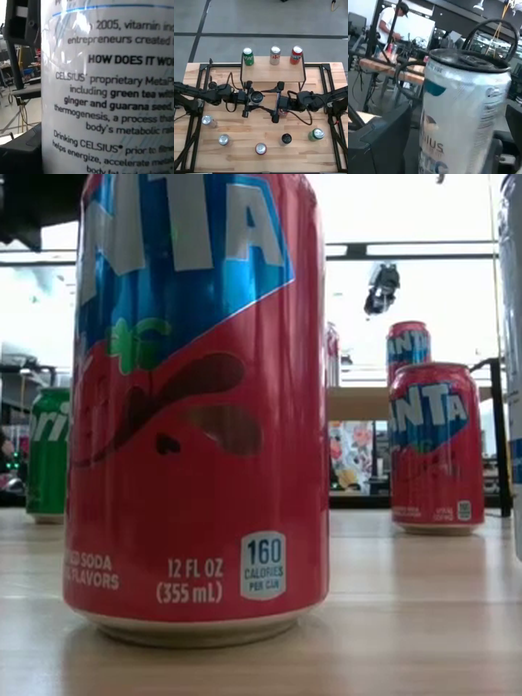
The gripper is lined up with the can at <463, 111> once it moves 0.1 cm to the left and 0.6 cm up.
